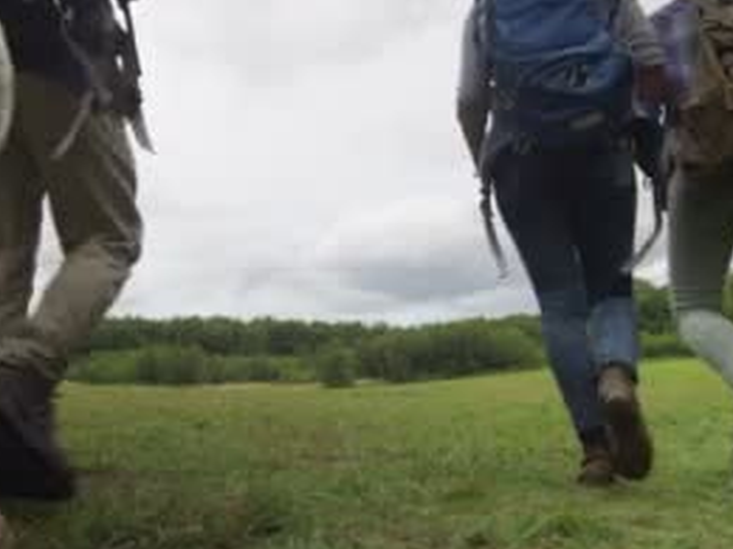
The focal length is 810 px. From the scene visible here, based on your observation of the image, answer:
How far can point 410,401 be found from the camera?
11615 mm

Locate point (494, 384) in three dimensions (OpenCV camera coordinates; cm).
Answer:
(274, 239, 1770)

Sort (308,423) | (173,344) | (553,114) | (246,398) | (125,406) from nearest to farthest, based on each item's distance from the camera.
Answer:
1. (553,114)
2. (308,423)
3. (125,406)
4. (246,398)
5. (173,344)

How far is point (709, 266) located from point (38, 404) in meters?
2.50

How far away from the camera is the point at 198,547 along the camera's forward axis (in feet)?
5.87

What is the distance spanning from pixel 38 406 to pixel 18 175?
0.81m

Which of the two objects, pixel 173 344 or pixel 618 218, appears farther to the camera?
pixel 173 344

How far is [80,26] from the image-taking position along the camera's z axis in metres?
2.29

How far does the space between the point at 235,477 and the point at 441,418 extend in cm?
507

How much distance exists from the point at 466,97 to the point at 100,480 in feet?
6.54

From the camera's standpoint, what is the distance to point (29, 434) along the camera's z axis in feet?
7.24

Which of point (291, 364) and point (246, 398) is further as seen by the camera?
point (291, 364)

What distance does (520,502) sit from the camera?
246 cm

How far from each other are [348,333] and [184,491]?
123 ft

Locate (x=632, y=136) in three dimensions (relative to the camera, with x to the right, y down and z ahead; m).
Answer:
(1.01, -0.53, 3.17)

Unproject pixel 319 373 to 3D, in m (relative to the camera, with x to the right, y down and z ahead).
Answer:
(-1.62, 3.32, 27.04)

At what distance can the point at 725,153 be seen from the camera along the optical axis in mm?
2864

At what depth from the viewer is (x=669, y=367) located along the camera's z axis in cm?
2325

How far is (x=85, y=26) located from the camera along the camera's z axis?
7.50 feet

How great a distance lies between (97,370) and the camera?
22.7 m

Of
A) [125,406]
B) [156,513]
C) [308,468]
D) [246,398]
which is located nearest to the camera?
[156,513]

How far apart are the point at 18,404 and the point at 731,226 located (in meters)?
2.64

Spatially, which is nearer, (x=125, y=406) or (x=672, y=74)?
(x=672, y=74)
